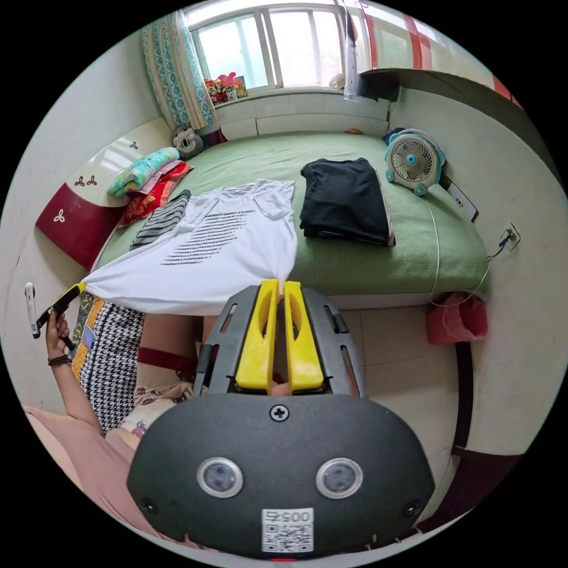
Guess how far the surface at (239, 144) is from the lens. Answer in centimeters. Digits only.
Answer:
111.3
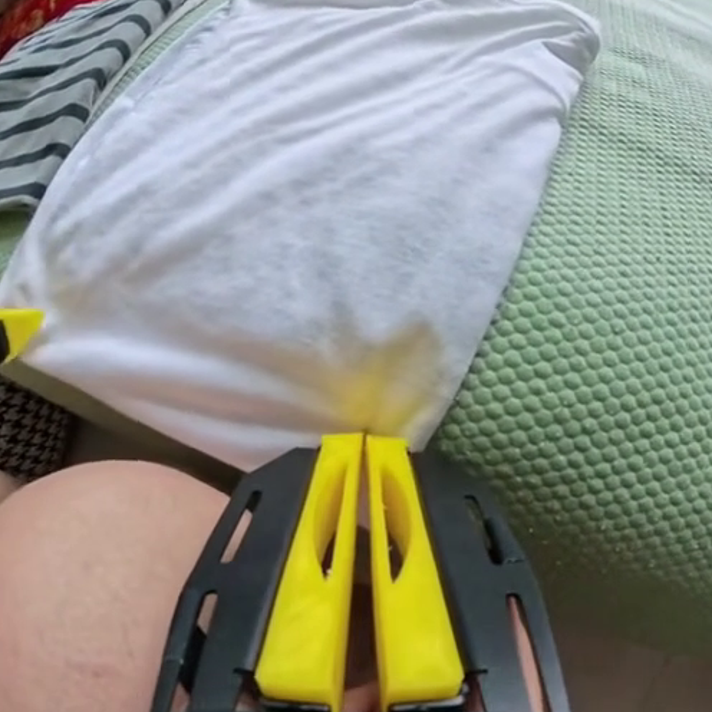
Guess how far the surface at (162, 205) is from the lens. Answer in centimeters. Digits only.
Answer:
17.6
